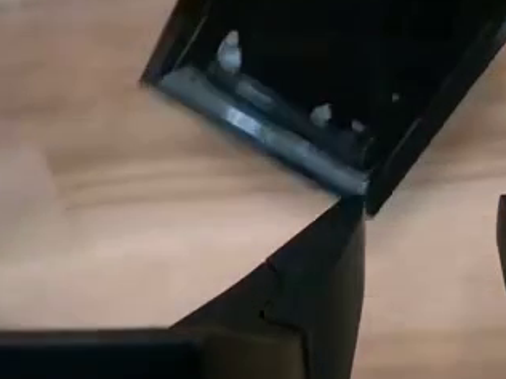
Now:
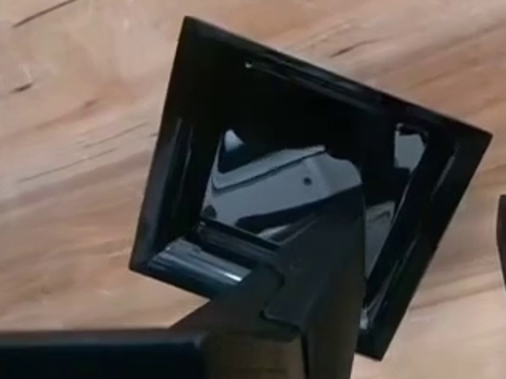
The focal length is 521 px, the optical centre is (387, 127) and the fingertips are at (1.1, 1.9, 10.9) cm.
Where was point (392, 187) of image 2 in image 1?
[414, 55]
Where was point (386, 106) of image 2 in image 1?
out of view
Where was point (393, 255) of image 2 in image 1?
[398, 124]
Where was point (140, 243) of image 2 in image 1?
[154, 63]
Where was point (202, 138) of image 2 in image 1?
out of view
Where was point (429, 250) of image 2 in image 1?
[435, 127]
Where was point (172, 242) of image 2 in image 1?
[184, 66]
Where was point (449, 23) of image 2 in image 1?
out of view
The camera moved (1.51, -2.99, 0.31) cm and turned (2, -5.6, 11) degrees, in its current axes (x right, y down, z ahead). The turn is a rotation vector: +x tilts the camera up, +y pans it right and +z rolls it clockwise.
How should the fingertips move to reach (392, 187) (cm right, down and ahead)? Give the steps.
Match in image 1: (414, 55)
Lens distortion: small
Without the rotation = (414, 55) rotated by (-2, 5.6, -11) degrees = (452, 64)
Shift in y = 64 - 187 = -123 px
Pixels from centre = 64 - 127 = -63 px
Depth = (focal length * move down - pixels from centre * move ahead) / shift = (521 * (-2.99) - (-63) * 0.31) / (-123) = (-1557.79 - (-19.53)) / (-123) = -1538.26 / (-123) = 12.5 cm
Right of the camera = (x - centre x) * depth / focal length = (392 - 387) * 12.5 / 521 = 0.1 cm
Down from the camera = (y - centre y) * depth / focal length = (187 - 127) * 12.5 / 521 = 1.4 cm
Offset = (right, down, depth) - fingertips = (0.1, 1.4, 12.5) - (1.1, 1.9, 10.9) = (-1.0, -0.5, 1.6) cm
Between the fingers? no
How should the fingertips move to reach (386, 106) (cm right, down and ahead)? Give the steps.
Match in image 1: out of view, so can't triangulate
Estimated depth ≈ 11.4 cm
Right of the camera = (x - centre x) * depth / focal length = (386 - 387) * 11.4 / 521 = 0.0 cm
Down from the camera = (y - centre y) * depth / focal length = (106 - 127) * 11.4 / 521 = -0.5 cm
Offset = (right, down, depth) - fingertips = (0.0, -0.5, 11.4) - (1.1, 1.9, 10.9) = (-1.1, -2.4, 0.5) cm
Between the fingers? no
